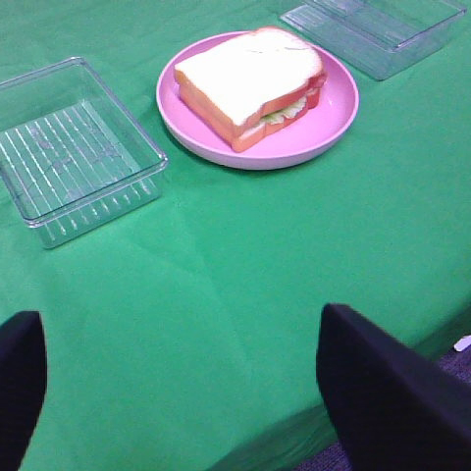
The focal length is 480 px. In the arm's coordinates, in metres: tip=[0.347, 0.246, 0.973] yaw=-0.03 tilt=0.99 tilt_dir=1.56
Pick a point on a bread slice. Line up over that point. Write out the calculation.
Bread slice: at (257, 80)
Spot straight below the gripper: below the picture
Error right in the picture ≈ 0.078 m
Error up in the picture ≈ 0.354 m
Picture right, in the arm's axes = (cos(yaw), sin(yaw)) = (cos(-0.03), sin(-0.03)) = (1.000, -0.030)
Picture up, in the arm's axes = (-sin(yaw), cos(yaw)) = (0.030, 1.000)
Move = error right * picture right + error up * picture up = 0.078 * (1.000, -0.030) + 0.354 * (0.030, 1.000) = (0.089, 0.352) m
Target = tip + move = (0.347, 0.246) + (0.089, 0.352) = (0.436, 0.598) m
Length of the move = sqrt(0.089^2 + 0.352^2) = 0.363 m
Lined up before moving (within 0.02 m)? 0.363 >= 0.02, so no
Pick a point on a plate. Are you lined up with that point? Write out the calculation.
Plate: at (301, 141)
Spot straight below the gripper: below the picture
Error right in the picture ≈ 0.124 m
Error up in the picture ≈ 0.307 m
Picture right, in the arm's axes = (cos(yaw), sin(yaw)) = (cos(-0.03), sin(-0.03)) = (1.000, -0.030)
Picture up, in the arm's axes = (-sin(yaw), cos(yaw)) = (0.030, 1.000)
Move = error right * picture right + error up * picture up = 0.124 * (1.000, -0.030) + 0.307 * (0.030, 1.000) = (0.133, 0.303) m
Target = tip + move = (0.347, 0.246) + (0.133, 0.303) = (0.480, 0.549) m
Length of the move = sqrt(0.133^2 + 0.303^2) = 0.331 m
Lined up (within 0.02 m)? 0.331 >= 0.02, so no
